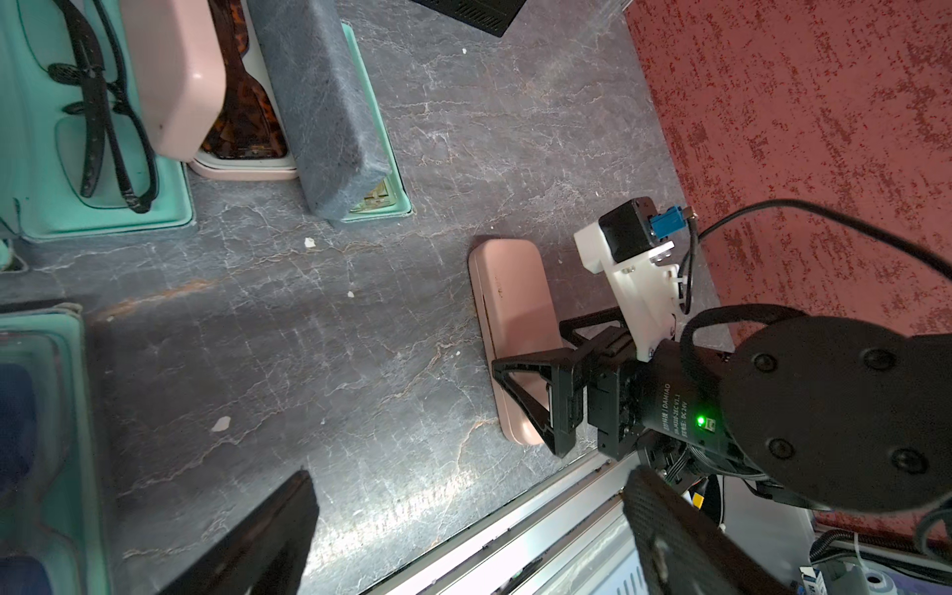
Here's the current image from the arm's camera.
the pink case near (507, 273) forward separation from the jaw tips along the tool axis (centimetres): 20.4
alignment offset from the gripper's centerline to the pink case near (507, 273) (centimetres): right: 3.1, down: 2.7
